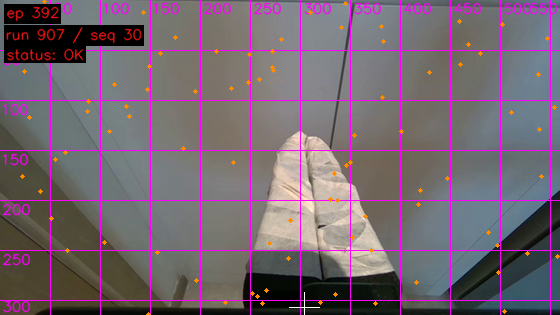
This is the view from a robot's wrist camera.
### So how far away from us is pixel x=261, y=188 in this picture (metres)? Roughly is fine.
0.63 m.

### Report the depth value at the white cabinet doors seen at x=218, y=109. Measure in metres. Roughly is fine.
0.49 m.

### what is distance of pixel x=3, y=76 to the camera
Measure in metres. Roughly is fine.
0.42 m.

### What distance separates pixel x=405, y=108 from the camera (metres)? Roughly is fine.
0.45 m.

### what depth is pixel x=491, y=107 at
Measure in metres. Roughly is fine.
0.43 m.

